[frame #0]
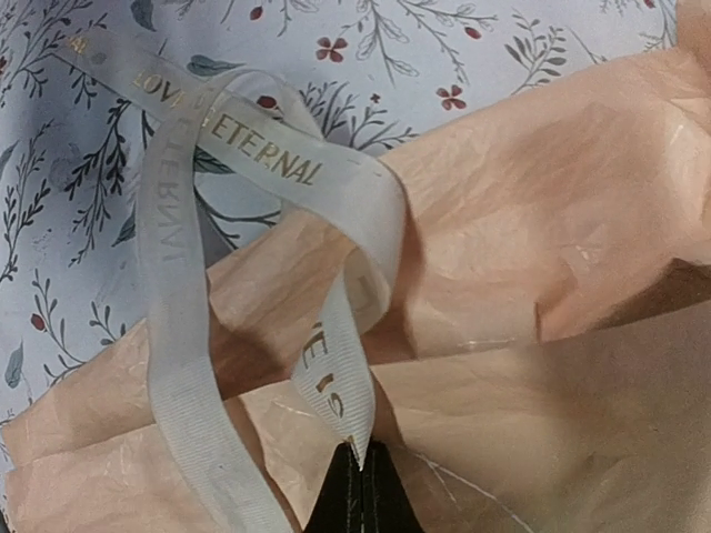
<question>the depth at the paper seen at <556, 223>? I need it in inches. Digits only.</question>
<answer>4.1</answer>
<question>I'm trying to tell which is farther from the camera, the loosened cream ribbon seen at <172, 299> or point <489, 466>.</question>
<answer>loosened cream ribbon seen at <172, 299></answer>
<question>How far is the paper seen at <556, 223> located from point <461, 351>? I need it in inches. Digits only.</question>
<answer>2.0</answer>
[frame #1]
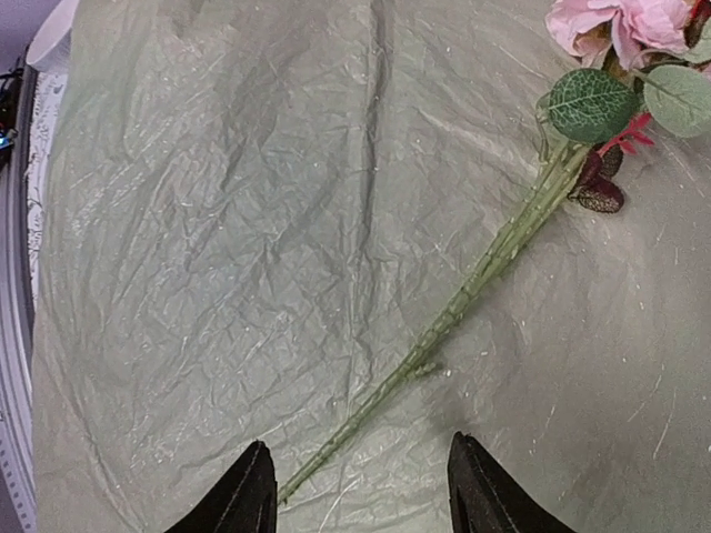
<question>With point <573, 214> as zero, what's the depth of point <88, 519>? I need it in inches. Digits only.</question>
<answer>1.3</answer>
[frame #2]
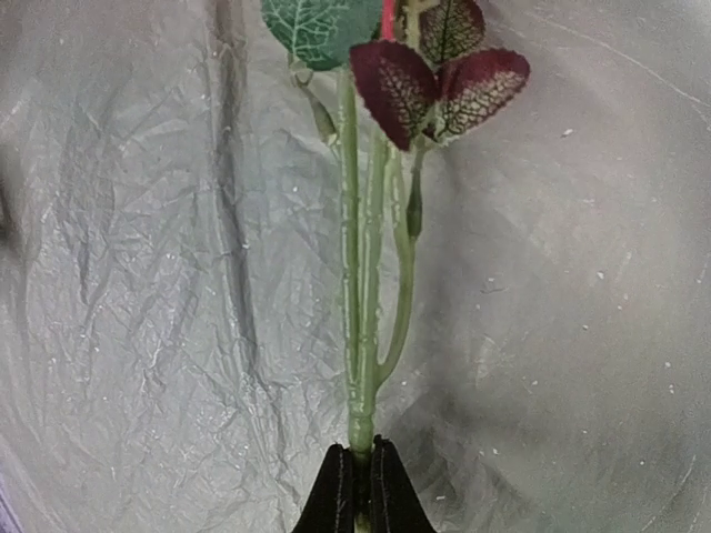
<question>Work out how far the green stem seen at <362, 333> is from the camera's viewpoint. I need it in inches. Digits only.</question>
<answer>3.9</answer>
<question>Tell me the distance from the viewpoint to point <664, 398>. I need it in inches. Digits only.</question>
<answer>3.2</answer>
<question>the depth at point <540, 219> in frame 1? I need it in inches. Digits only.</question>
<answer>5.6</answer>
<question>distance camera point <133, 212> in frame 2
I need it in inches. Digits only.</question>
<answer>4.6</answer>
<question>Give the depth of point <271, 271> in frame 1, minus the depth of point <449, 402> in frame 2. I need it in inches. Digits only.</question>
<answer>3.2</answer>
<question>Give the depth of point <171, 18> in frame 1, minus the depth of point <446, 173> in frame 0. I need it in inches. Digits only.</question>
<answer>3.1</answer>
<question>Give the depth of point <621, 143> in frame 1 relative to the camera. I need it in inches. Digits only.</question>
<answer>4.9</answer>
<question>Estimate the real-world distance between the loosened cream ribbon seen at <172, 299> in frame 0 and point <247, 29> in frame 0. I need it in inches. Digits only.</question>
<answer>4.7</answer>
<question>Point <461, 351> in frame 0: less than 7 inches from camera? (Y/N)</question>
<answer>Y</answer>
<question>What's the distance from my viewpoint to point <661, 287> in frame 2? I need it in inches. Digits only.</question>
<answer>3.3</answer>
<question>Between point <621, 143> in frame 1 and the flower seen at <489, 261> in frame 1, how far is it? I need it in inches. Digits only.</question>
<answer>3.0</answer>
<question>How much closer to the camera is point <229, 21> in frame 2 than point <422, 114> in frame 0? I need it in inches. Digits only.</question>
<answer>1.3</answer>
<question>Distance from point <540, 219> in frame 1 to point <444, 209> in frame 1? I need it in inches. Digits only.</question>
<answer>1.7</answer>
